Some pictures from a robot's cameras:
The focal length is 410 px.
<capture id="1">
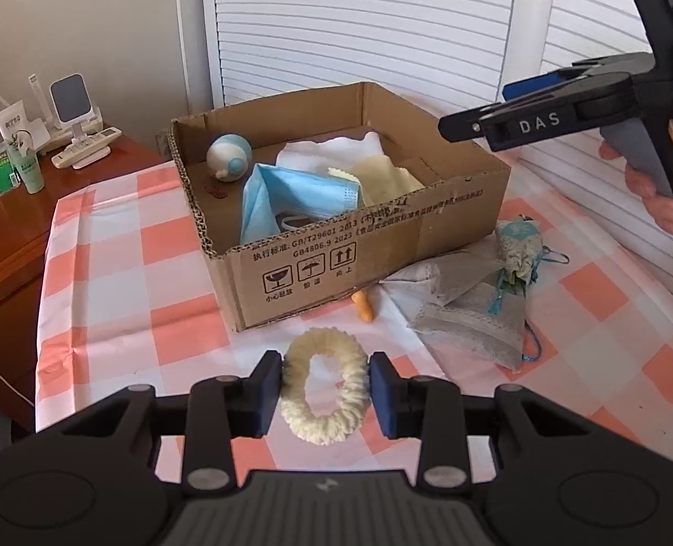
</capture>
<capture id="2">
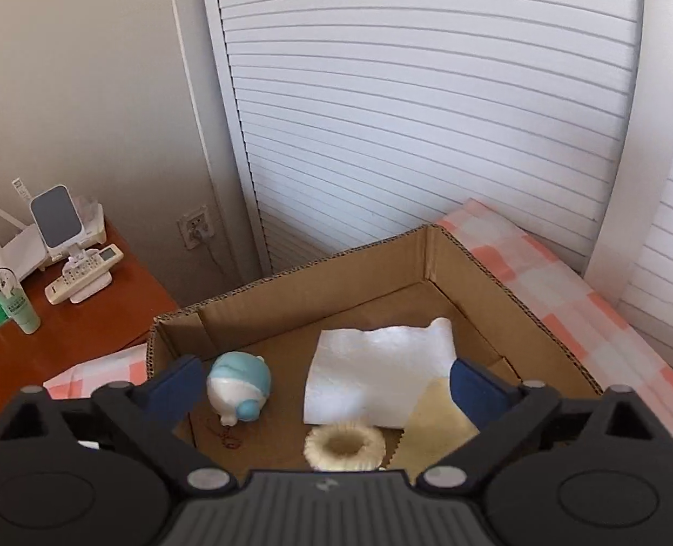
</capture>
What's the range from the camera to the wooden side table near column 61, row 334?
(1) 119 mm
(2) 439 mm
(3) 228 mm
2
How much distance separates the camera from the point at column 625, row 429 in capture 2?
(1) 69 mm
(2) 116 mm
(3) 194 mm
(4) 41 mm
1
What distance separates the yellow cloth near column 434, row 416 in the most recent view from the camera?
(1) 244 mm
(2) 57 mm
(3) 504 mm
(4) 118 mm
1
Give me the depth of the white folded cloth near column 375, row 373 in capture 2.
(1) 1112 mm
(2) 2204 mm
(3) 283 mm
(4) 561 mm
3
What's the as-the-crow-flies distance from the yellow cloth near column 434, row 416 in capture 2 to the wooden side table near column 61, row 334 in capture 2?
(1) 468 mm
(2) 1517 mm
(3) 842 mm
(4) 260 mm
1
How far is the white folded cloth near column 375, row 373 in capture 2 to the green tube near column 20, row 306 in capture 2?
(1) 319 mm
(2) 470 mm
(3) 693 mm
2
